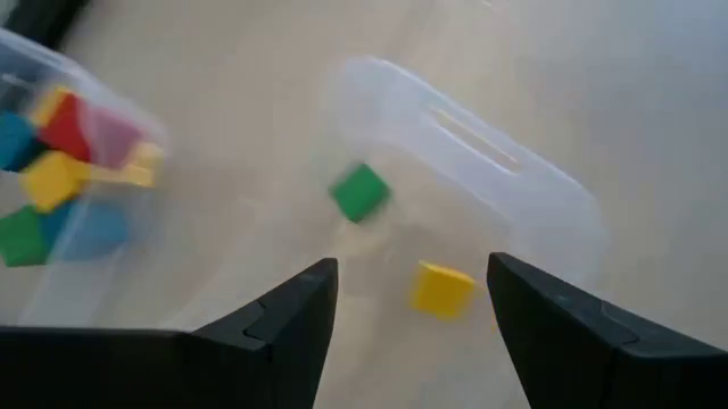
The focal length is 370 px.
Is the green block more than 20 millimeters in width? Yes or no?
Yes.
